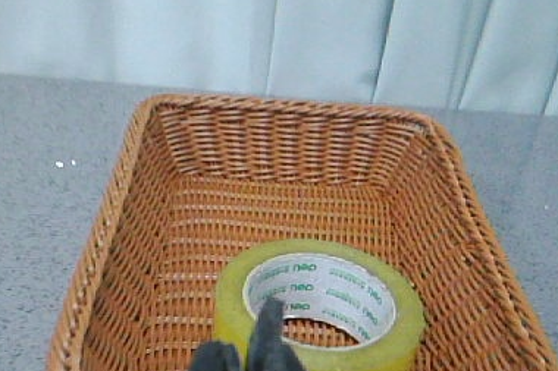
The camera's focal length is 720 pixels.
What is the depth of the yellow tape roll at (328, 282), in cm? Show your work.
Actual size ≈ 11.1 cm
Edges: (228, 264), (411, 363)
Size in the image = sqrt((411 - 228)^2 + (363 - 264)^2) = 208 px
Distance from the camera = focal length * actual size / size in the image = 720 * 11.1 / 208 = 38.4 cm
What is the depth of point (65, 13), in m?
0.72
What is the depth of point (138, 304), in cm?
42.8
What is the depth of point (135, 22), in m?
0.73
